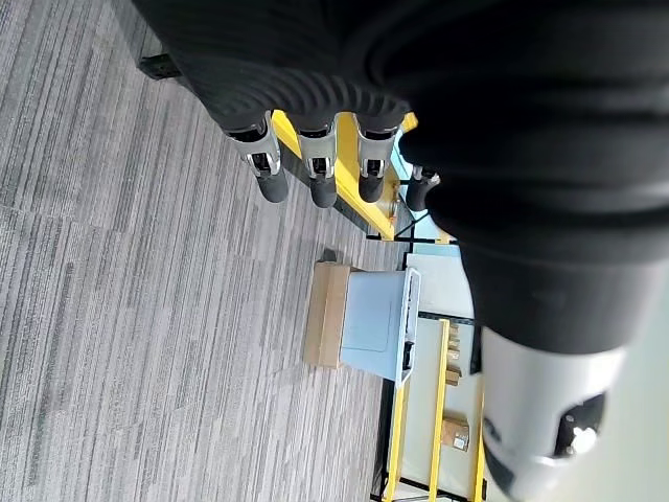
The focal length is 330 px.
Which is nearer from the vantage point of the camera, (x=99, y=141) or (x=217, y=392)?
(x=99, y=141)

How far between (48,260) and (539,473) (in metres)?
0.658

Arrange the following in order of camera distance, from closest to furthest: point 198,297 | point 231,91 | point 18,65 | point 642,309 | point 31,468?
point 642,309 → point 231,91 → point 18,65 → point 31,468 → point 198,297

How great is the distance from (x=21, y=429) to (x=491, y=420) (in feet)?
2.296

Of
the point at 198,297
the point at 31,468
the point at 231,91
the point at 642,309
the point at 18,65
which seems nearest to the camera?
the point at 642,309

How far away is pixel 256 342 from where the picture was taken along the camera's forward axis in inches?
38.84

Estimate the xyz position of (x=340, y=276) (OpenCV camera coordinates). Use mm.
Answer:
(-6, 25, 1212)

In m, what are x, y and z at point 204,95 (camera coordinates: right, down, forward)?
(-0.037, -0.046, 0.087)

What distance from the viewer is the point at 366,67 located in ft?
0.198

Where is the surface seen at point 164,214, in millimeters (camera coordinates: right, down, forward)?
(-360, -112, 667)

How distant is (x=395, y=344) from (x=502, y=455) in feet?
3.557

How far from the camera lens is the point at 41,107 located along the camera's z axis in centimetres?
47.0

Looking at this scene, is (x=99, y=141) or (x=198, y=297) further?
(x=198, y=297)

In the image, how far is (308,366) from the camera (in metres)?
1.308

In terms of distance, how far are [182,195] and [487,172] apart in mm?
751

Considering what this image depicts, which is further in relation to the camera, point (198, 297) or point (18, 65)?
point (198, 297)

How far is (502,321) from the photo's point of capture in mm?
67

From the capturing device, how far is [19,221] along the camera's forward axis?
1.535 feet

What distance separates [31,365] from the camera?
499mm

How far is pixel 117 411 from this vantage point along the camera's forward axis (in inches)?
24.73

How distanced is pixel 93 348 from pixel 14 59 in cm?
44.9

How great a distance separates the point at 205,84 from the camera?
0.081m

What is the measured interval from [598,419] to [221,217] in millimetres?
824
